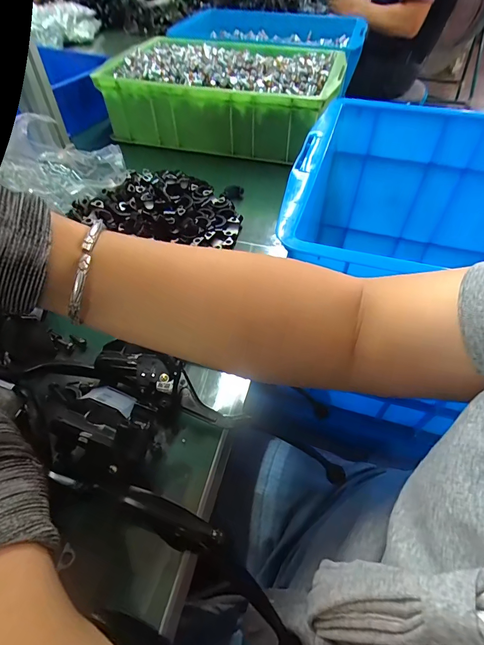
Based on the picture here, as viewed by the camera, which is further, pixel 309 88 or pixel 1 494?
pixel 309 88

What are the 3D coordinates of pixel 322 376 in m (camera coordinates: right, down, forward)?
(0.060, 0.040, 0.264)

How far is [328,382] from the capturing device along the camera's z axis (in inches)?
10.66

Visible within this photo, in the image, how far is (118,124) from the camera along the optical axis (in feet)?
2.108

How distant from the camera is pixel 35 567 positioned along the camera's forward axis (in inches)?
7.02

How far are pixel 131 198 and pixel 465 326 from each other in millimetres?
437

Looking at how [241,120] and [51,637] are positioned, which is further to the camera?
[241,120]

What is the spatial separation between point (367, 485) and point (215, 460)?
17.0cm

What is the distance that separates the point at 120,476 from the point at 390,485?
23.9 centimetres

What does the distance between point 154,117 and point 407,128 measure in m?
0.406

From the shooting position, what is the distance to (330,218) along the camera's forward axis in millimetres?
659

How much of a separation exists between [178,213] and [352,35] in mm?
502

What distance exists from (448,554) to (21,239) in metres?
0.256

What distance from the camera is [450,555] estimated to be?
165 mm

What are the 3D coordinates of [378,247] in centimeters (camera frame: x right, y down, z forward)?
(26.2, -14.4, 68.4)

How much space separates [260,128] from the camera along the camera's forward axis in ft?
1.889

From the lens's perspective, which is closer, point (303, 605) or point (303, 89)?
point (303, 605)

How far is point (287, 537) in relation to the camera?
0.388 meters

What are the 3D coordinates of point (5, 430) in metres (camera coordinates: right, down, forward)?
(-0.147, 0.068, 0.223)

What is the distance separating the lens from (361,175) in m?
0.588

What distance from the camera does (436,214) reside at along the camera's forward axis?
612mm

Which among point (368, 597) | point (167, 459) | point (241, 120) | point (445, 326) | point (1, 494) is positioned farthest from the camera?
point (241, 120)

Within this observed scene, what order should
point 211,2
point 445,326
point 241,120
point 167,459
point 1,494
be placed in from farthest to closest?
point 211,2, point 241,120, point 167,459, point 445,326, point 1,494
